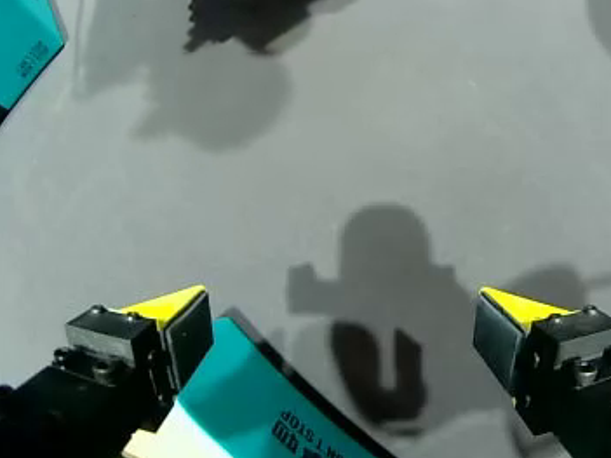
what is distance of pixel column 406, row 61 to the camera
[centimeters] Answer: 30.0 cm
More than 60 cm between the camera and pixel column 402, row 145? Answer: no
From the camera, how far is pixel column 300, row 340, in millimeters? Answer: 287 mm
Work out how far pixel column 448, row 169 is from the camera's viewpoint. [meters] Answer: 0.285 m
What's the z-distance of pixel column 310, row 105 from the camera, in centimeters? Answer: 30.8 cm
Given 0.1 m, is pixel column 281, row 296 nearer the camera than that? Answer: no
